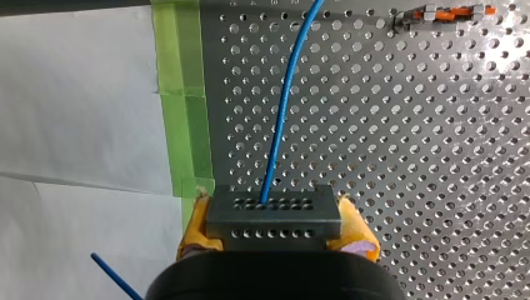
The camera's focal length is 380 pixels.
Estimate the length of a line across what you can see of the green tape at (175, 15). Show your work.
Actual size ≈ 4.8 cm
Edges: (164, 113), (206, 109)
Apparent size = √((206 - 164)² + (113 - 109)²) = 42 px
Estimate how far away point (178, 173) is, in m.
0.431
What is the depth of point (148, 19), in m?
0.384
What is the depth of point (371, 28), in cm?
35.3
